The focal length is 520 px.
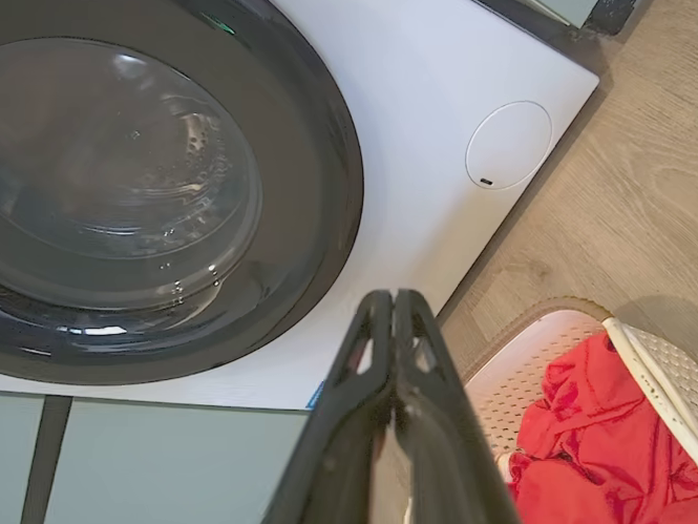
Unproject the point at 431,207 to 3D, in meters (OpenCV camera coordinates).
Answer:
(0.099, -0.066, 0.618)

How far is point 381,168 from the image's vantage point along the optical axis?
1.845ft

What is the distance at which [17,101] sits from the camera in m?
0.449

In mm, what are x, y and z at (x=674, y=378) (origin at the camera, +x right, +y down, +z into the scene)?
(232, 84, 359)

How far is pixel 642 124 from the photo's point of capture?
0.537m

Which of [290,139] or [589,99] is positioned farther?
[589,99]

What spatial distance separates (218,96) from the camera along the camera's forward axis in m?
0.447

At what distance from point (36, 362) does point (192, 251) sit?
0.201 metres

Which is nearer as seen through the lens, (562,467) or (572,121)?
(562,467)

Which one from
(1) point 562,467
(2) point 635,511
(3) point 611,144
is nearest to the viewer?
(2) point 635,511

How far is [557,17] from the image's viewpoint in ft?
1.686

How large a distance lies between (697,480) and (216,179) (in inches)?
19.74

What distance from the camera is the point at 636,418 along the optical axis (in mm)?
424

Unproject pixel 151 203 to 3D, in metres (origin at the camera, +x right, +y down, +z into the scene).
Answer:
(-0.205, -0.062, 0.550)

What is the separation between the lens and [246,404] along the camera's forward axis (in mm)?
773

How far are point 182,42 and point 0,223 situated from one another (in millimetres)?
269

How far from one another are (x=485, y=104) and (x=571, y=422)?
331mm

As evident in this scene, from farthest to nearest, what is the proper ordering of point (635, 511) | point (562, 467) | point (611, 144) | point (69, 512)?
point (69, 512) → point (611, 144) → point (562, 467) → point (635, 511)

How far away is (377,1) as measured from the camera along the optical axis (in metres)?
0.452

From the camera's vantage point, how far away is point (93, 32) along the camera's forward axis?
39.3 cm

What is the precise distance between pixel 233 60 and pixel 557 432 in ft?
1.429

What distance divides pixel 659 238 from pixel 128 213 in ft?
1.788

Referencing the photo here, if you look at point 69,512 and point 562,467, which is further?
point 69,512
